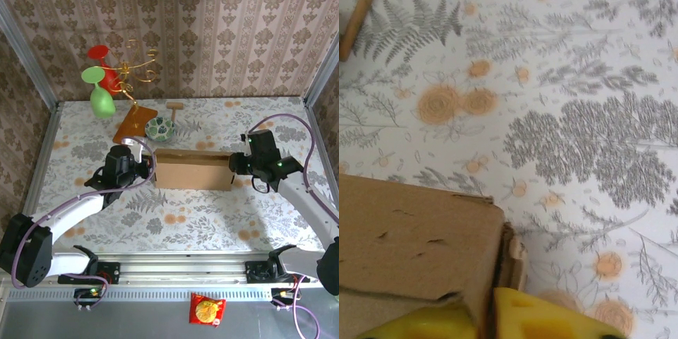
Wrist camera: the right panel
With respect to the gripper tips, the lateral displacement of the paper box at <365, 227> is 38mm to the left.
